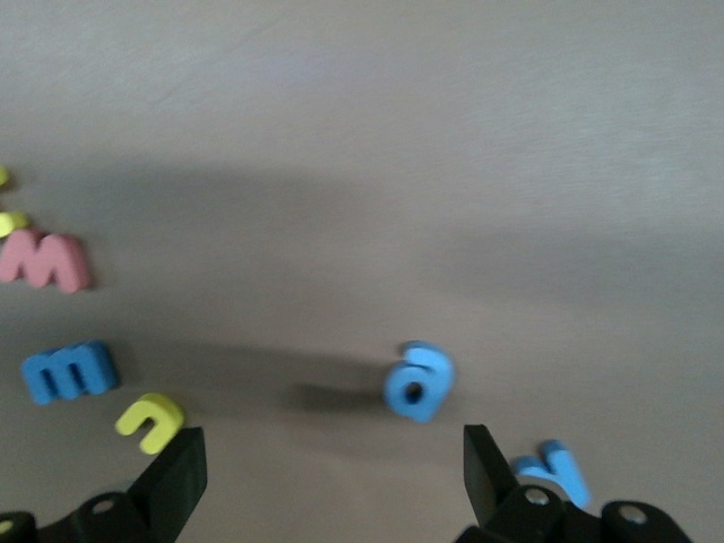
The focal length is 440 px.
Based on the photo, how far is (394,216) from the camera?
18.0 centimetres

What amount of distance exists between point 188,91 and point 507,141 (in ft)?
0.42

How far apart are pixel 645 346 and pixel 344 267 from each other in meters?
0.13

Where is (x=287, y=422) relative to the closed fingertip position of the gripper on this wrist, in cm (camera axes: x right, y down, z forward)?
(-2.5, 1.0, 4.0)

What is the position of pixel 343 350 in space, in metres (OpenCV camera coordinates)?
(-0.009, 0.034, 0.194)

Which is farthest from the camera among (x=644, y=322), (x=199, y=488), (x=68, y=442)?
(x=68, y=442)

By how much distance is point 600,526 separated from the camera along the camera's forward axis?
3.90 inches

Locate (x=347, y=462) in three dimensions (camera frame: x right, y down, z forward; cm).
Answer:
(-0.8, 9.0, 20.8)

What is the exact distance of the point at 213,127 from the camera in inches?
6.88

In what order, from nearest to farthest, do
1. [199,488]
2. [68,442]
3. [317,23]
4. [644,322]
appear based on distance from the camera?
[199,488] < [317,23] < [644,322] < [68,442]

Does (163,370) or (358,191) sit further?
(163,370)

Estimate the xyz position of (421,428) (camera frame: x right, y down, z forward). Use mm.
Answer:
(26, 72, 202)

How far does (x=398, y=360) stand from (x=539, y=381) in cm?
6.3

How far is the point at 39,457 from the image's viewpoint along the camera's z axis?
0.21 m

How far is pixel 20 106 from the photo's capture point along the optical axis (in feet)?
0.58

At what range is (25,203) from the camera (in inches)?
7.31

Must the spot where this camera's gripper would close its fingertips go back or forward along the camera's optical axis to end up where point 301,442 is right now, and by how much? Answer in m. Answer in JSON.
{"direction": "forward", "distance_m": 0.042}

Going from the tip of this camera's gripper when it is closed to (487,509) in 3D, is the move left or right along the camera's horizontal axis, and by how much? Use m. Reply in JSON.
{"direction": "right", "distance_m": 0.045}

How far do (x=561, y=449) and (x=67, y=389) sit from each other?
22.5 centimetres

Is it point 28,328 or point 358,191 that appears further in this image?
point 28,328

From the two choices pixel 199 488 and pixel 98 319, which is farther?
pixel 98 319

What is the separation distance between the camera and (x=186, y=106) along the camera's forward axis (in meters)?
0.17

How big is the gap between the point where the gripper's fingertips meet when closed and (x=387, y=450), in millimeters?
52

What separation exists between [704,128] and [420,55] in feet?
0.37

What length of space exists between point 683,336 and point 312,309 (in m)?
0.16

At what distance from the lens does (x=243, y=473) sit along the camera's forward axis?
21.1cm

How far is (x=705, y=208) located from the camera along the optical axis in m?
0.17
